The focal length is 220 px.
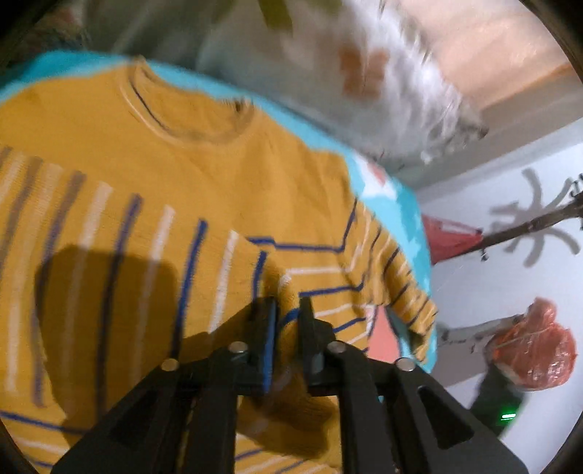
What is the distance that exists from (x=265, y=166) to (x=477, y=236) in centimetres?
81.9

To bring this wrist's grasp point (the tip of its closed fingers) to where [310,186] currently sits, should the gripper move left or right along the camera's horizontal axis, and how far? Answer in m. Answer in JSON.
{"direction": "right", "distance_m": 0.023}

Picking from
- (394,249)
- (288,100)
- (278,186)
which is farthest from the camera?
(394,249)

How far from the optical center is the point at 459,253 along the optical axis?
2.170 ft

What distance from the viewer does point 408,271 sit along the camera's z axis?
11.64 inches

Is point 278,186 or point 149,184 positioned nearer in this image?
point 149,184

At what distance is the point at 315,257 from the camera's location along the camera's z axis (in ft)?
0.653

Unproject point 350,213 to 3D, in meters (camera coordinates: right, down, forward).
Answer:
(0.074, -0.037, 0.261)

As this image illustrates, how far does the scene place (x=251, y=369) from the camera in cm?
7.2

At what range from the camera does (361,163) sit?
36.6cm

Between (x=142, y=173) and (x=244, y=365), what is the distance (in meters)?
0.120

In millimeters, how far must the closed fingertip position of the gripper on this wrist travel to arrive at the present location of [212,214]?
72

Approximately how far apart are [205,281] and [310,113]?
0.266 m

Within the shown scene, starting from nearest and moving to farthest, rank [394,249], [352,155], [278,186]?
1. [278,186]
2. [394,249]
3. [352,155]

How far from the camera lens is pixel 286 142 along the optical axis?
22.0 cm

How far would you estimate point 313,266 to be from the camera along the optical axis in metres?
0.194

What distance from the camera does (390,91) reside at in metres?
0.223

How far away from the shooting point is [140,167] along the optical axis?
110 millimetres

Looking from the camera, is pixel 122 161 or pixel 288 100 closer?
pixel 122 161

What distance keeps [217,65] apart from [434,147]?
1.374 ft

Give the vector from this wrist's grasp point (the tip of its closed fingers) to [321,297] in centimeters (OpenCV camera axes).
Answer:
(2.9, 1.2, 6.1)

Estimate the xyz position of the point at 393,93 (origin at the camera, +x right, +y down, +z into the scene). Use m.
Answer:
(0.141, -0.202, 0.226)

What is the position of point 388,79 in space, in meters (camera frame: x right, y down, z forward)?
(0.126, -0.206, 0.203)

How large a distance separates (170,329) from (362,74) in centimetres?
30.4

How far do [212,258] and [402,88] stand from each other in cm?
30.7

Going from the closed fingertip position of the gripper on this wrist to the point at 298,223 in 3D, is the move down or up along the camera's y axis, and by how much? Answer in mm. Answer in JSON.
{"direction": "up", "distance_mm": 52}

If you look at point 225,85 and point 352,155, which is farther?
point 352,155
